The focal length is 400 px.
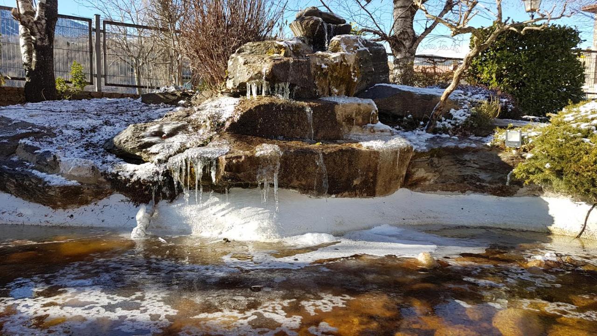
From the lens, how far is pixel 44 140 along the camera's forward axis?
5324mm

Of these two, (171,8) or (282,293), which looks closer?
(282,293)

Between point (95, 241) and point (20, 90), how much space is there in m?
5.75

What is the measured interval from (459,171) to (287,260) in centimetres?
304

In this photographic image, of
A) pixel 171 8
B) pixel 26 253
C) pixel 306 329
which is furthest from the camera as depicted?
pixel 171 8

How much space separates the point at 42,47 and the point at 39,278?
647 cm

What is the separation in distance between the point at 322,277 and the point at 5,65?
30.9 ft

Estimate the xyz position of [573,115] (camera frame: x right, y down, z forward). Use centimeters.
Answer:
(363, -69, 533)

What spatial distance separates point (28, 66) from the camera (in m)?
7.89

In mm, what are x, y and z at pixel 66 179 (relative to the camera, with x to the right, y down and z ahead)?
(-2727, 135, 4766)

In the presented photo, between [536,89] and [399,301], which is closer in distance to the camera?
[399,301]

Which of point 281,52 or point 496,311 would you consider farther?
point 281,52

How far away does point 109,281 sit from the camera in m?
3.13

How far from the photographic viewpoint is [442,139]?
5.88 meters

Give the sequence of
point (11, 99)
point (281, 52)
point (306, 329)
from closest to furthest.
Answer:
point (306, 329) → point (281, 52) → point (11, 99)

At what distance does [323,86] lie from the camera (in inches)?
240

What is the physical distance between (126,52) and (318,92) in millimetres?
9328

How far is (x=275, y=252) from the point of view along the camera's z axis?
396cm

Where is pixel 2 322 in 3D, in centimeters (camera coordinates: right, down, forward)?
(-178, 93, 244)

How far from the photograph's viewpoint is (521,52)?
26.2ft

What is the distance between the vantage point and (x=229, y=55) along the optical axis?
7211 mm

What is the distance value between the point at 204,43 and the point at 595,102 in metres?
6.12

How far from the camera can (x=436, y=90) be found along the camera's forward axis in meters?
7.55
